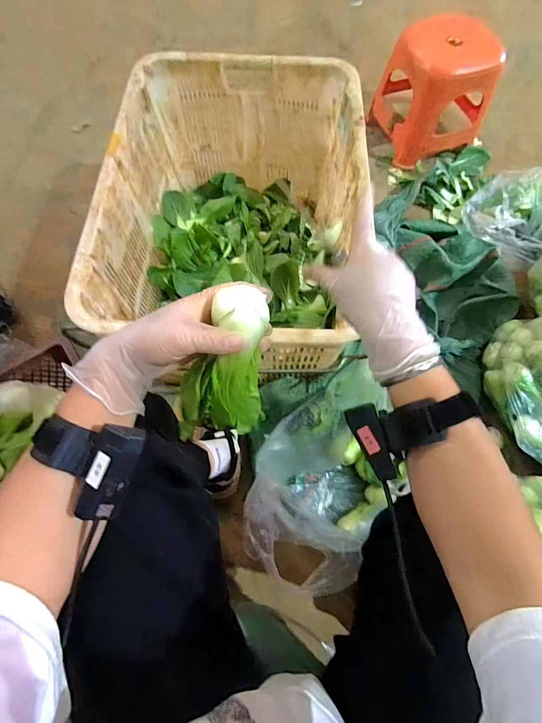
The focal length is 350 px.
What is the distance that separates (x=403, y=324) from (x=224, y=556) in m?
0.623

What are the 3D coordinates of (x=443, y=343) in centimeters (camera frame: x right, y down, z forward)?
(38.7, -4.1, 78.1)

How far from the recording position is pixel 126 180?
26.65 inches

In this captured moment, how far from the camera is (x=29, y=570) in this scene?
250mm

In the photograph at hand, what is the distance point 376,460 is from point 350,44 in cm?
176.9

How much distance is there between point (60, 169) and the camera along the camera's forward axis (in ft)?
3.648

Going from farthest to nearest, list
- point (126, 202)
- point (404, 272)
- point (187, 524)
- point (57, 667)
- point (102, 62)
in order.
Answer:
point (102, 62) > point (126, 202) > point (187, 524) > point (404, 272) > point (57, 667)

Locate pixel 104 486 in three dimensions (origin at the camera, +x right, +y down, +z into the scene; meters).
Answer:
(-0.123, 0.092, 0.256)

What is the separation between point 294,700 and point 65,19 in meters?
2.124

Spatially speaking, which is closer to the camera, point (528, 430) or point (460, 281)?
point (528, 430)

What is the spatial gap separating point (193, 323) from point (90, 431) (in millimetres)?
120

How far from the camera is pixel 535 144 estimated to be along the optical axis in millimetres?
1103

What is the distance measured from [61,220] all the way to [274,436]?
948 millimetres

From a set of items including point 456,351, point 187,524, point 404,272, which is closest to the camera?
point 404,272

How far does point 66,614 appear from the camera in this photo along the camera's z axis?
0.912 feet

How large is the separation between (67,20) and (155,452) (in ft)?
6.062

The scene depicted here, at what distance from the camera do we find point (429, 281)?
2.916ft

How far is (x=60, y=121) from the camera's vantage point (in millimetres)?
1182

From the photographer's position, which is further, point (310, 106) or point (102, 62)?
point (102, 62)

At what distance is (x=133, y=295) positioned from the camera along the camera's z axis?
722mm

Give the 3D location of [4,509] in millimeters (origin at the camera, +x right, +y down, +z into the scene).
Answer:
(-197, 110, 258)

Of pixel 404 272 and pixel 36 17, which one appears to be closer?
pixel 404 272

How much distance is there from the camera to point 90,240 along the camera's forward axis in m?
0.560
